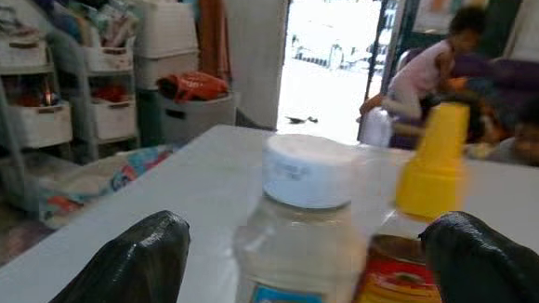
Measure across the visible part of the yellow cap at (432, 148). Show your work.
Real size ≈ 5.8 cm
Opposite edges: (426, 218), (437, 106)
Apparent size = √((437 - 426)² + (218 - 106)²) = 113 px
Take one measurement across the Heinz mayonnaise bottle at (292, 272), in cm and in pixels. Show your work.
Real size ≈ 5.6 cm
Opposite edges: (239, 268), (357, 278)
Apparent size = √((357 - 239)² + (278 - 268)²) = 118 px
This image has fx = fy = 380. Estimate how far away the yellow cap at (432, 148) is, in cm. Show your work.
Distance from the camera = focal length · real size / apparent size = 380 · 5.8 / 113 = 19.5 cm
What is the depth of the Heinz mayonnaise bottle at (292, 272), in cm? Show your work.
Distance from the camera = focal length · real size / apparent size = 380 · 5.6 / 118 = 18.0 cm
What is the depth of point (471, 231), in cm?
8.5
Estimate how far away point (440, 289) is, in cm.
9.5
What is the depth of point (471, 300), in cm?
8.0
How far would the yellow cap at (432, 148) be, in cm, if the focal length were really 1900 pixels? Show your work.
Distance from the camera = focal length · real size / apparent size = 1900 · 5.8 / 113 = 97.5 cm
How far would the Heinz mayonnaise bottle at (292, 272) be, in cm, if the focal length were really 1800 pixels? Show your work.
Distance from the camera = focal length · real size / apparent size = 1800 · 5.6 / 118 = 85.4 cm
